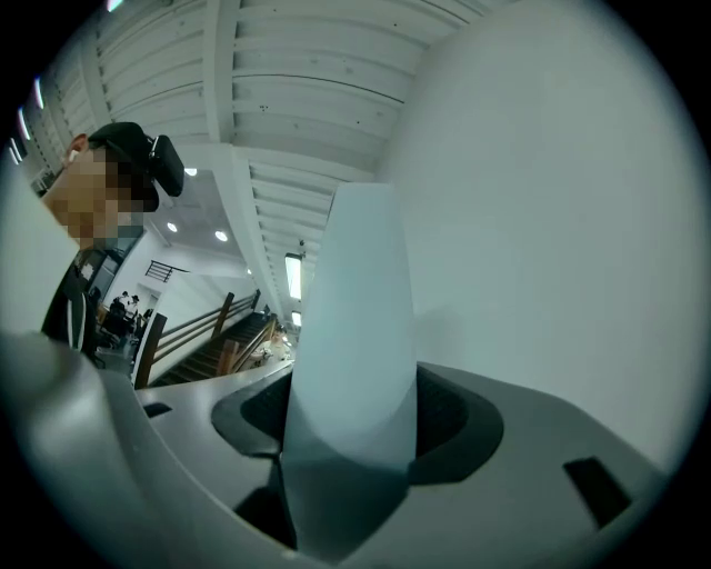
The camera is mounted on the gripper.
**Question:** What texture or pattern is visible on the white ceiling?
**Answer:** The ceiling has a ribbed surface with parallel lines running across it.

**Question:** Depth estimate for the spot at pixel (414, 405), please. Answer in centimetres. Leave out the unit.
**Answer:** 6.9

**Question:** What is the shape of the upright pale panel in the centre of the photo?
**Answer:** Tall and tapering towards the top

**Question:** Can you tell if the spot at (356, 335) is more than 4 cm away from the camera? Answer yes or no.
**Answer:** Yes

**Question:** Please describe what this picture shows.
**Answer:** A fisheye view shows a pale upright panel rising from a grey and black device, with a person wearing a black cap on the left and a staircase beneath a white ceiling in the background.

